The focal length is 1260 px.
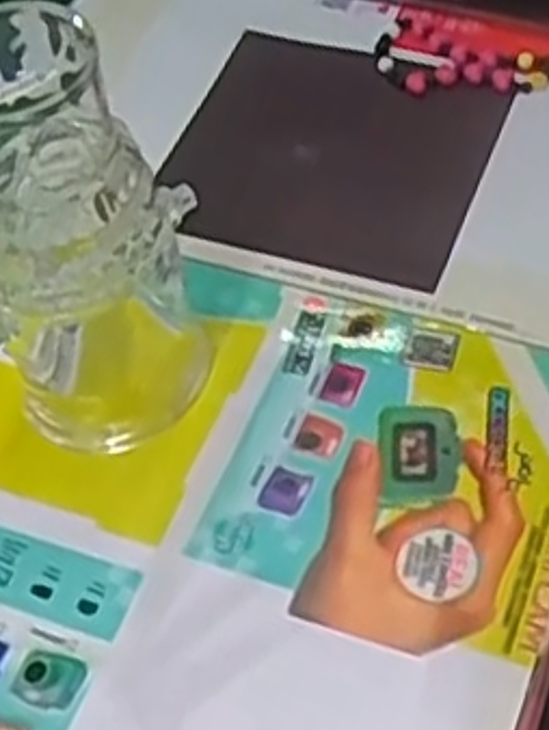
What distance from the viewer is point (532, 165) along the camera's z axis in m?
0.57

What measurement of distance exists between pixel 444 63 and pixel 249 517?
261 millimetres

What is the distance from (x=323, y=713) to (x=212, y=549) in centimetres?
7.4

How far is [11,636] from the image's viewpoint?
1.526 ft

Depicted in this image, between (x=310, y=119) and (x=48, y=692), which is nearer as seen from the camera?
(x=48, y=692)

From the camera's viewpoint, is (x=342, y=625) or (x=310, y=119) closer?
(x=342, y=625)

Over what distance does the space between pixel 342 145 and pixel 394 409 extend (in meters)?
0.15

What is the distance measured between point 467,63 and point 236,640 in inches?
12.22

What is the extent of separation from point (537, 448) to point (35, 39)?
0.24m

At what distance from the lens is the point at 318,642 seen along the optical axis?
45.0cm

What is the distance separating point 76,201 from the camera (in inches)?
16.54

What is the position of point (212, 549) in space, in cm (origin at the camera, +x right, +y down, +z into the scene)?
(-2.3, 6.8, 47.6)

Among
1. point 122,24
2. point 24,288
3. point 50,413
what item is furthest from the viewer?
point 122,24

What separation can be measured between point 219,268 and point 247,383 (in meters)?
0.06

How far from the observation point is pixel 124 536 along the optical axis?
1.584 ft

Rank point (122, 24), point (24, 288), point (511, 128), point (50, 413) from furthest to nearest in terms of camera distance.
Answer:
point (122, 24) → point (511, 128) → point (50, 413) → point (24, 288)

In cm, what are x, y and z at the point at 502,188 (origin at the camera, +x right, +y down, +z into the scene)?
(10.5, -8.1, 57.0)

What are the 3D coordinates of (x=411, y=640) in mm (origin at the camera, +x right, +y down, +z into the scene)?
(48, 96, 447)

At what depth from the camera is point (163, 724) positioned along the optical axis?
1.447 feet

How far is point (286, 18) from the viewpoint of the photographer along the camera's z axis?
2.150ft

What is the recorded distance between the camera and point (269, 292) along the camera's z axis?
0.55m

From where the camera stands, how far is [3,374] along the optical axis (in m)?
0.52
